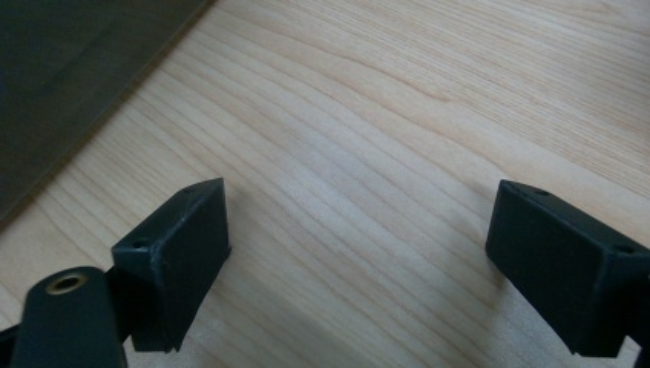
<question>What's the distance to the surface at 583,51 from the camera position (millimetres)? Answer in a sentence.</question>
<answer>Measured from the camera, the surface at 583,51 is 141 millimetres away.</answer>
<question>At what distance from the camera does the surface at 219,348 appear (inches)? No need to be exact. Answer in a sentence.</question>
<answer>The camera sees the surface at 219,348 at a depth of 4 inches.</answer>
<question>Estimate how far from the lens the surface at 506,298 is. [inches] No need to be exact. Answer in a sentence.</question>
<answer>Measured from the camera, the surface at 506,298 is 4 inches away.</answer>
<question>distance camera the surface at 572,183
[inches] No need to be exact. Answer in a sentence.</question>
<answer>Relative to the camera, the surface at 572,183 sits at a depth of 4 inches.</answer>
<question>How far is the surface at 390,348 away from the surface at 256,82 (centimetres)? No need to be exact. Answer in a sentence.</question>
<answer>The vector from the surface at 390,348 to the surface at 256,82 has a length of 11 centimetres.</answer>
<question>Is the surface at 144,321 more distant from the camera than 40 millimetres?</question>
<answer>Yes</answer>
